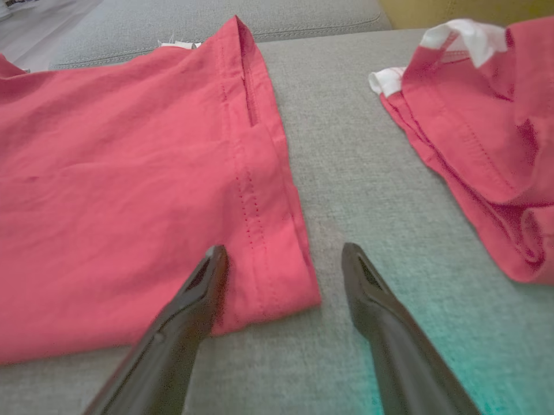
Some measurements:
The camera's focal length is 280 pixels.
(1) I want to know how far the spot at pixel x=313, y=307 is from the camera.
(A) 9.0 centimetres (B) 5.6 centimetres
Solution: (A)
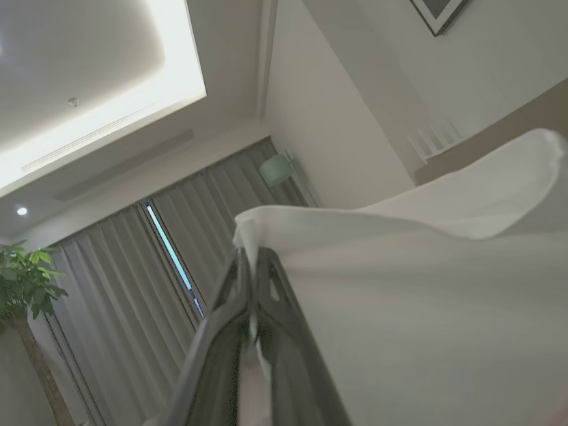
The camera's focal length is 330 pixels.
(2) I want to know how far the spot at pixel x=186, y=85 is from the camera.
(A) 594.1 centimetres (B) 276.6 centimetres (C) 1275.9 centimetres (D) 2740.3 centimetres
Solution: (B)
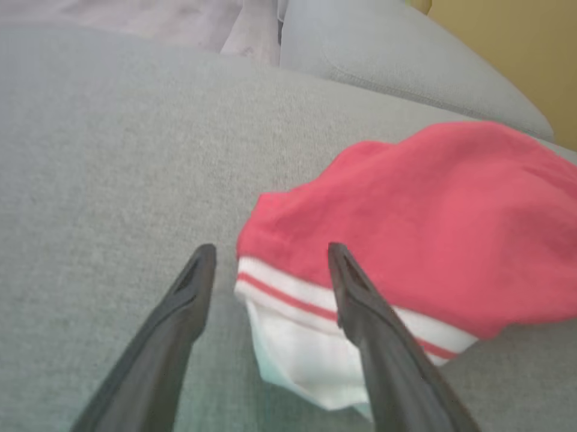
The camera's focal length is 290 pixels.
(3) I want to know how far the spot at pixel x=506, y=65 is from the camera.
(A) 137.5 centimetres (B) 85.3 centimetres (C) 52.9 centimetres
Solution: (B)
